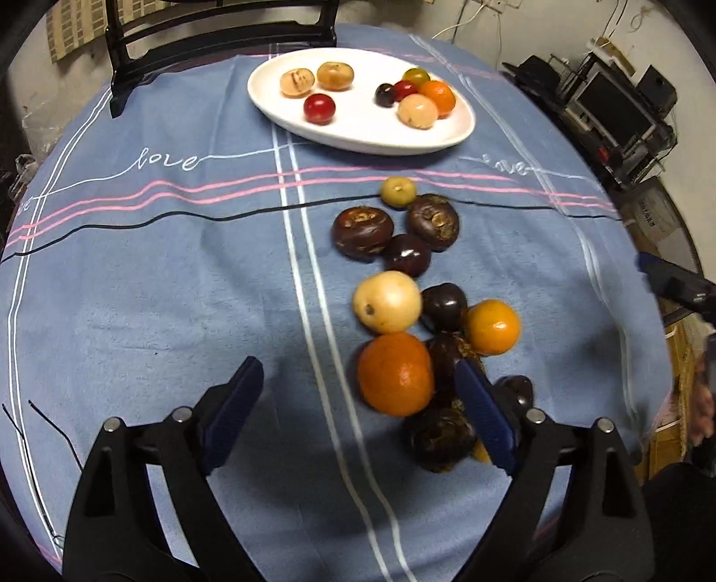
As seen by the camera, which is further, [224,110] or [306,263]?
[224,110]

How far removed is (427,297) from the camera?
0.16 m

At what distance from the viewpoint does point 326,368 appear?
0.15m

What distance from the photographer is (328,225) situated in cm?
19.6

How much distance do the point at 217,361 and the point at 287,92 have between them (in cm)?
27.2

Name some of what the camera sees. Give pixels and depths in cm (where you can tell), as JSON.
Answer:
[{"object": "bench", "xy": [134, 278], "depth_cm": 14.5}, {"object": "big orange", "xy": [396, 374], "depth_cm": 12.3}, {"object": "white plate", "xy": [358, 134]}]

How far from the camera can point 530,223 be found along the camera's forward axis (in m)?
0.24

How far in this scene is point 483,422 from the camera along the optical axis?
7.9 cm

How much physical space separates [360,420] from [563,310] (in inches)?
7.99

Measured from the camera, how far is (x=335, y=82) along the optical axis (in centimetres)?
25.4

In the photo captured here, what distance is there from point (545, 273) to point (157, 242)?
32.8 cm

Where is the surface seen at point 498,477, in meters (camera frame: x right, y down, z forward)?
(0.095, 0.130, 0.133)

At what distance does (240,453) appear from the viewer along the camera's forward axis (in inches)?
4.78

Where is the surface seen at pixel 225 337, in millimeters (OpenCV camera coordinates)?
(-78, 32, 147)

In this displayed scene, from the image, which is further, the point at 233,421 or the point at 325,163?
the point at 325,163

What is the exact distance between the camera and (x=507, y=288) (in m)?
0.20

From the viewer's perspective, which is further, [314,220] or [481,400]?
[314,220]

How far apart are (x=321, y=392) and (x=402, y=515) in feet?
0.31
